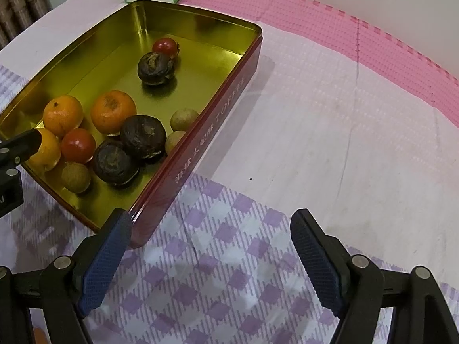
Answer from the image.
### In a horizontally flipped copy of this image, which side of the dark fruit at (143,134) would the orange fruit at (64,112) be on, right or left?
right

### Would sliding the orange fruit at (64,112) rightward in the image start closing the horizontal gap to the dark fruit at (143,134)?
yes

